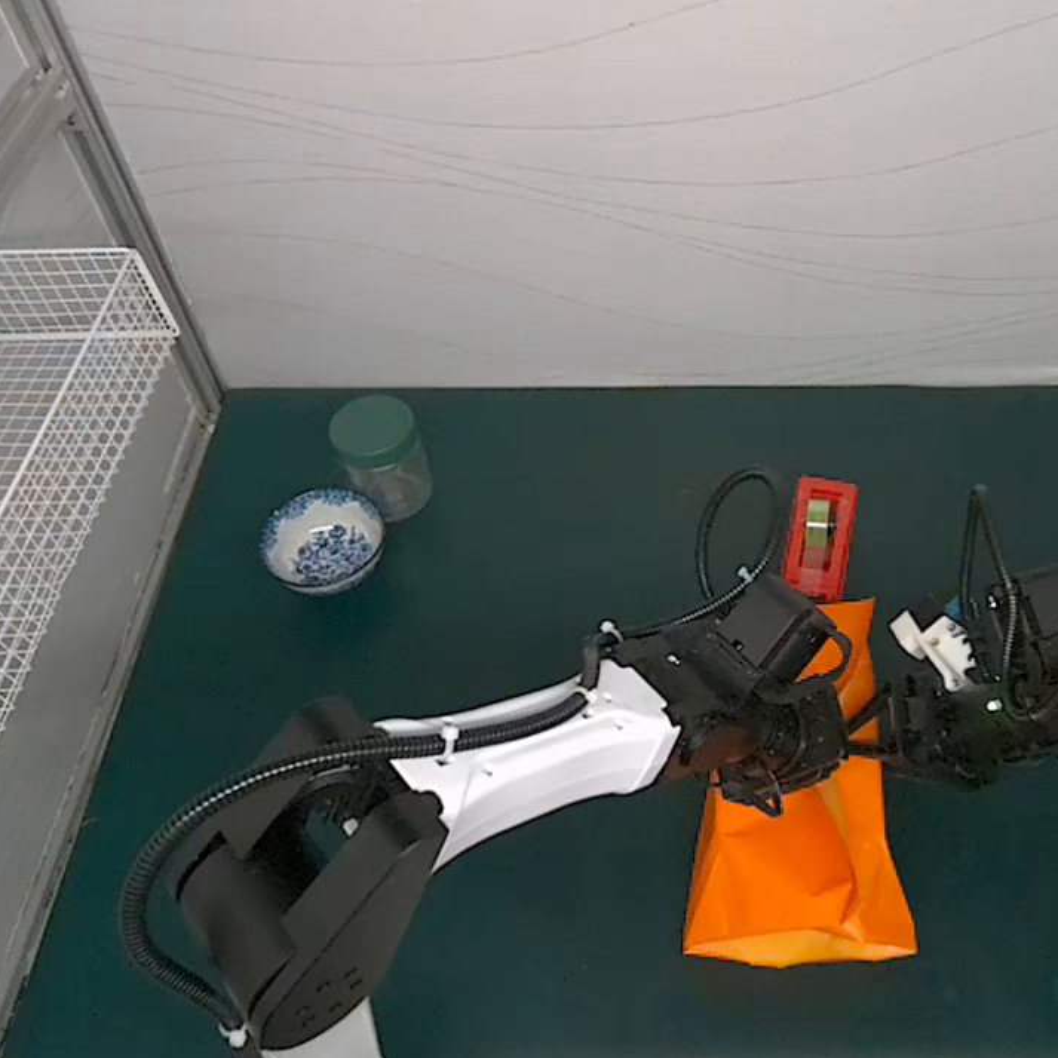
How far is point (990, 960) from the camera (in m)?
0.856
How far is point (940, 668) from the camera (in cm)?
86.1
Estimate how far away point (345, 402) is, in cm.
107.7
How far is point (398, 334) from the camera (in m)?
1.202
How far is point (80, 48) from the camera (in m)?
0.956
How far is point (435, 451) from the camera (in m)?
1.117
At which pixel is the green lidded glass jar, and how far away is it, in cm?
(379, 439), 105.5 cm
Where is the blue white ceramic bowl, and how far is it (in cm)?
(321, 540), 109.4 cm
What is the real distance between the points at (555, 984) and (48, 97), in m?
0.853
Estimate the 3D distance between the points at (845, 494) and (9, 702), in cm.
71.0
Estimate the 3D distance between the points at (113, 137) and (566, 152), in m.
0.423
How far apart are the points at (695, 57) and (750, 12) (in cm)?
6.2
